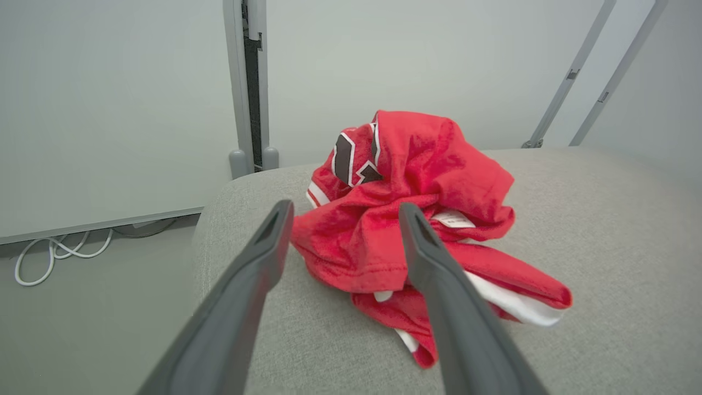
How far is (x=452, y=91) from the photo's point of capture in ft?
2.596

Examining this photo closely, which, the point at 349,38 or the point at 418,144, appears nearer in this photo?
the point at 418,144

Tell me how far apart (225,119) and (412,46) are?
48.1 cm

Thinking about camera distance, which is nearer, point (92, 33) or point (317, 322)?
point (317, 322)

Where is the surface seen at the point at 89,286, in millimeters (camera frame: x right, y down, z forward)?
(-585, 205, 576)

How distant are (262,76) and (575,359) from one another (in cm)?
65.5

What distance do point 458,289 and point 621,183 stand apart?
66.6 centimetres

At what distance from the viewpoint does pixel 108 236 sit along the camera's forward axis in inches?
26.74

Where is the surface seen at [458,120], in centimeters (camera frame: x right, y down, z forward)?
(35.8, -24.5, 86.9)

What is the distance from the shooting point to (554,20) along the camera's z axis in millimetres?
758

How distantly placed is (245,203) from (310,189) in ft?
0.396

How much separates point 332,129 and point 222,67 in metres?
0.291

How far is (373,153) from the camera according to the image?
0.669 ft

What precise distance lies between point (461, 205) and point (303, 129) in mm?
565

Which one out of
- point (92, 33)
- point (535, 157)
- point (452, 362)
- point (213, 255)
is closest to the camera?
point (452, 362)

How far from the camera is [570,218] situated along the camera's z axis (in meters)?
0.367

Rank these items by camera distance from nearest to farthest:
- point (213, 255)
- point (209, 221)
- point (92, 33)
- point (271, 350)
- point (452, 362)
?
point (452, 362)
point (271, 350)
point (213, 255)
point (209, 221)
point (92, 33)

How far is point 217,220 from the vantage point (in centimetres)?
33.2

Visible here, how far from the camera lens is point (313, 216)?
0.208 m

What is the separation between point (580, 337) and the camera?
0.229m

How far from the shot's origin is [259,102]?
2.000 feet

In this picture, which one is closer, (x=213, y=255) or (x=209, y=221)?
(x=213, y=255)

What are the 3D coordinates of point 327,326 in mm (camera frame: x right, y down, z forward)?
(-18, 108, 219)
